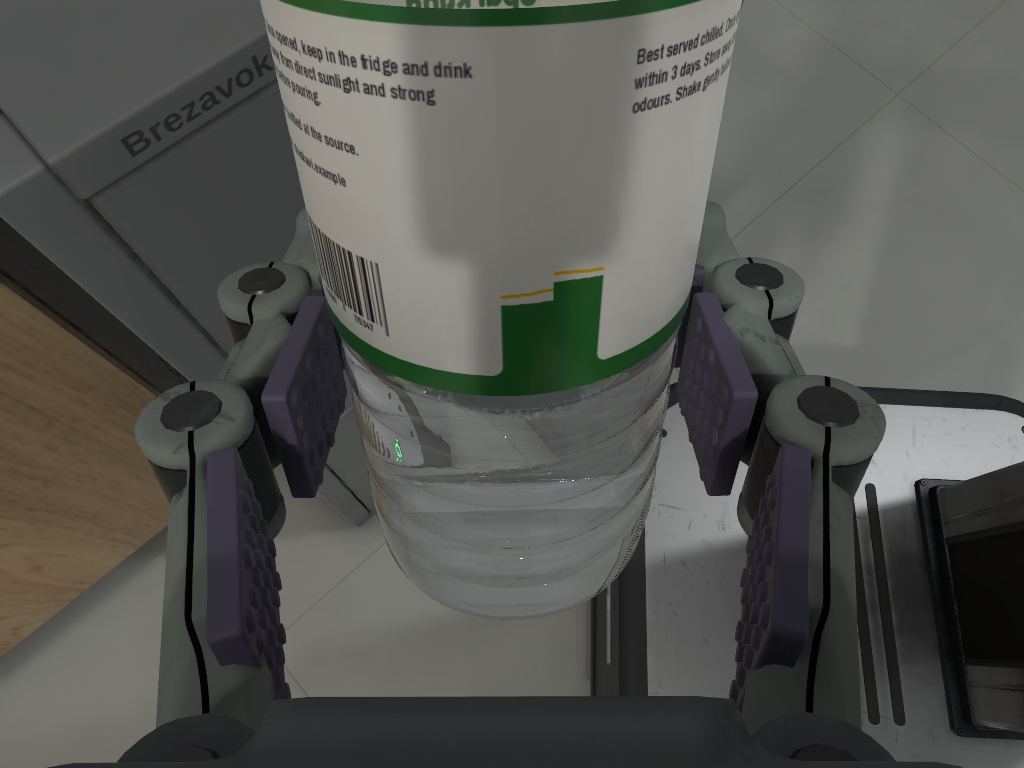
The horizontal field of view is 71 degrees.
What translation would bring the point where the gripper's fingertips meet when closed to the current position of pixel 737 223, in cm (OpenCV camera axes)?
(33.6, -22.0, 92.3)

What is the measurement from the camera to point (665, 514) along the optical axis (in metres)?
0.663

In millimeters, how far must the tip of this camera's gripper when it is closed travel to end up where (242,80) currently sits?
180

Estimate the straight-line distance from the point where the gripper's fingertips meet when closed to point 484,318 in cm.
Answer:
4.9

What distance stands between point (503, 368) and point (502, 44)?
41 millimetres

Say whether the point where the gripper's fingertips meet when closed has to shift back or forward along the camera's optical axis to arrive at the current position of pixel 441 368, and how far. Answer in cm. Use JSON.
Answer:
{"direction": "back", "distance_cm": 4.0}

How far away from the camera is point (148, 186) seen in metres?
0.265

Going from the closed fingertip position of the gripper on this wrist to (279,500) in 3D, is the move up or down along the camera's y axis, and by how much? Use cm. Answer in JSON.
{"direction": "down", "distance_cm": 3.6}

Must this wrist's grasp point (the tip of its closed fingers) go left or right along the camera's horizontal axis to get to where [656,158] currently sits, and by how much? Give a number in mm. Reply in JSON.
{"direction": "right", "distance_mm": 17}

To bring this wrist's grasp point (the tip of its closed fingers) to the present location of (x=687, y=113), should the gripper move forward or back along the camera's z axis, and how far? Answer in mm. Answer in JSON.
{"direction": "back", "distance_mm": 55}

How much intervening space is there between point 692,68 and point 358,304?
5.2 centimetres

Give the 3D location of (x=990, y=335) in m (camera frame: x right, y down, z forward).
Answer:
(0.681, -0.069, 1.014)

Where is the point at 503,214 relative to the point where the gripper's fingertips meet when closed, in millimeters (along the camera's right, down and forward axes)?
(-1, -1, -57)

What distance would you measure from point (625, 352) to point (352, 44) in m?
0.053

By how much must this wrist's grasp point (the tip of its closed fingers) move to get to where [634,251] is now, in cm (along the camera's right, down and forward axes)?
(1.6, 0.2, -4.8)

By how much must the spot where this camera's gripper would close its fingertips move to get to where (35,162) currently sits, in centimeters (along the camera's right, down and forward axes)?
(-15.3, -5.3, 9.0)

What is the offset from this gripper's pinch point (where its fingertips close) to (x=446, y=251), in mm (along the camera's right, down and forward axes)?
(-8, 3, -53)

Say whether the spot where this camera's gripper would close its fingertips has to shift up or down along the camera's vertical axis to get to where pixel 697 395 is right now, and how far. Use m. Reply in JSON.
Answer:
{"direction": "down", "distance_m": 0.020}

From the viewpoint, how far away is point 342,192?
0.088 meters

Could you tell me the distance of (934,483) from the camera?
67.4 cm
